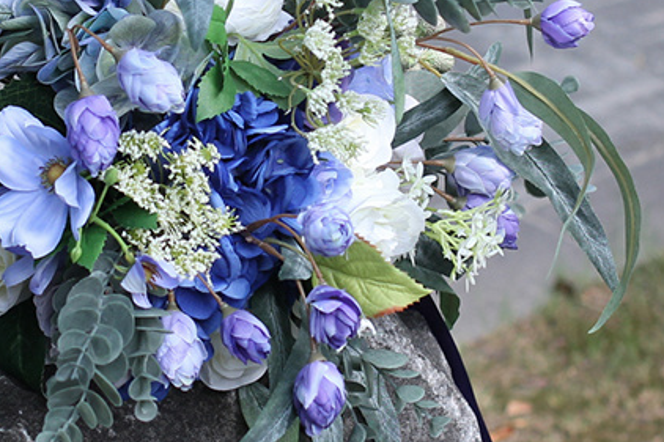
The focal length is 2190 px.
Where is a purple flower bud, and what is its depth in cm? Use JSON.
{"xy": [93, 131], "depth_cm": 94.7}
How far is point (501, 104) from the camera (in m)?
1.032
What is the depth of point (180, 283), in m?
1.014
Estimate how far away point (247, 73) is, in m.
1.009
